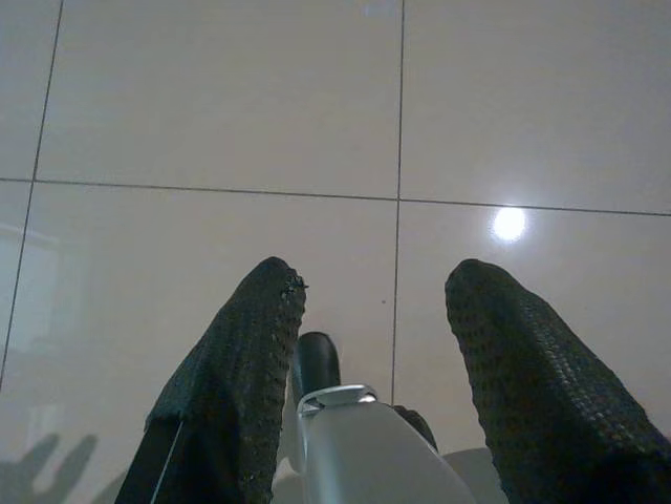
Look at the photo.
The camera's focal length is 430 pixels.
(1) I need to know which of pixel column 192, row 382 and pixel column 28, row 203 is farther from the camera. Reply in plain English.
Solution: Of the two, pixel column 192, row 382 and pixel column 28, row 203, the farther is pixel column 28, row 203.
(2) is pixel column 245, row 377 more distant from the lens than pixel column 305, row 176
Answer yes or no.
Solution: no
(3) What is the distance between pixel column 305, row 176 and pixel column 553, row 354, measured point to point (inches)? Reply in plain English.
Solution: Measured point to point, pixel column 305, row 176 and pixel column 553, row 354 are 24.9 inches apart.
(4) which is deeper pixel column 553, row 354 or pixel column 25, row 338
Reply in plain English.
Solution: Seen from the camera, of pixel column 553, row 354 and pixel column 25, row 338 the further one is pixel column 25, row 338.
(5) Quick one: depth of pixel column 398, row 330 (inches)? Reply in plain English.
Solution: Relative to the camera, pixel column 398, row 330 sits at a depth of 25.7 inches.
